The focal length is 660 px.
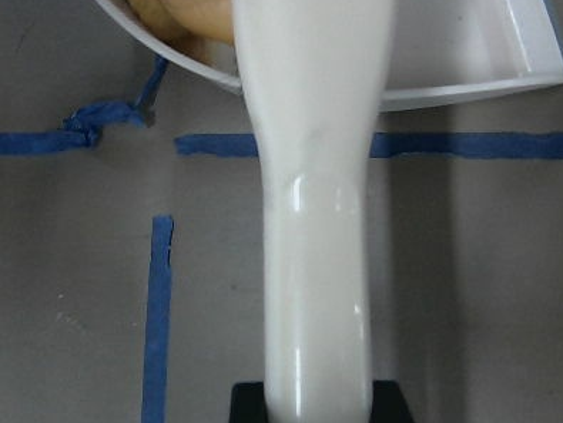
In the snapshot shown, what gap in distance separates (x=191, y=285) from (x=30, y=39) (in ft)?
0.431

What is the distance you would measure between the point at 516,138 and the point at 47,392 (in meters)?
0.212

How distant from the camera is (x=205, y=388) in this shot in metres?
0.263

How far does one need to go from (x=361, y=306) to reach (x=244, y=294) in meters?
0.124

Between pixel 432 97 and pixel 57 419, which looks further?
pixel 57 419

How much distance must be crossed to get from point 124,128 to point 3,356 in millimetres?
109

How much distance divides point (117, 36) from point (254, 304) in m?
0.128

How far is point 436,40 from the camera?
0.255 m

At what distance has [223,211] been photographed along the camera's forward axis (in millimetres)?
266

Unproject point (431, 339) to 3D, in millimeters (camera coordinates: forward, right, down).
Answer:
(249, 55, 47)

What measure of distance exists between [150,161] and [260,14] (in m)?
0.140

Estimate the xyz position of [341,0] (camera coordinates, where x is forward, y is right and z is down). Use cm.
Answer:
(14.3, 1.3, -4.6)

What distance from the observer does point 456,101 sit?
252 mm

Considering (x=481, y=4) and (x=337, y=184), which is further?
(x=481, y=4)

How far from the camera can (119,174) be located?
10.85 inches

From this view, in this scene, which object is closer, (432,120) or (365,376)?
(365,376)

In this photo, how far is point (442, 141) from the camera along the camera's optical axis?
0.253 metres

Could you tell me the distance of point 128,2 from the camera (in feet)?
0.777

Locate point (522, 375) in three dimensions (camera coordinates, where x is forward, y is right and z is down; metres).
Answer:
(0.243, 0.086, 0.059)

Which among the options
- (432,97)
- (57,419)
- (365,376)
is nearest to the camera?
(365,376)

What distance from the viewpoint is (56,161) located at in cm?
28.1

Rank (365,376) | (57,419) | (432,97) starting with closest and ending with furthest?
1. (365,376)
2. (432,97)
3. (57,419)

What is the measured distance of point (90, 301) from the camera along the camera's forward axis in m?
0.274
